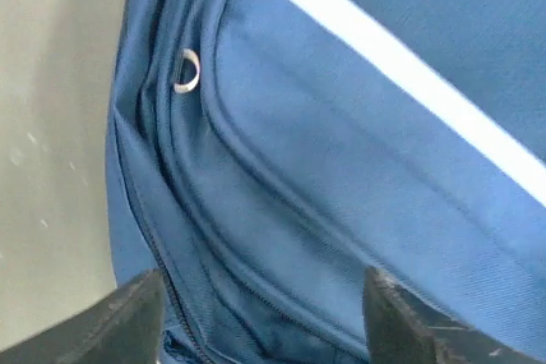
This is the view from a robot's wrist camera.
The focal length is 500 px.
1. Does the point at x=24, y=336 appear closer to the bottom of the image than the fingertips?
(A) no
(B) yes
B
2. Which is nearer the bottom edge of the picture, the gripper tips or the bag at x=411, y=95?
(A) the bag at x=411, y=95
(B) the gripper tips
B
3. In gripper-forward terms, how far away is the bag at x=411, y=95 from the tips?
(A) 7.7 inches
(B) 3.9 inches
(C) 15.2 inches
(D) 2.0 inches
D
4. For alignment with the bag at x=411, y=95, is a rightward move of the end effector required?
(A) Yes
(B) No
A
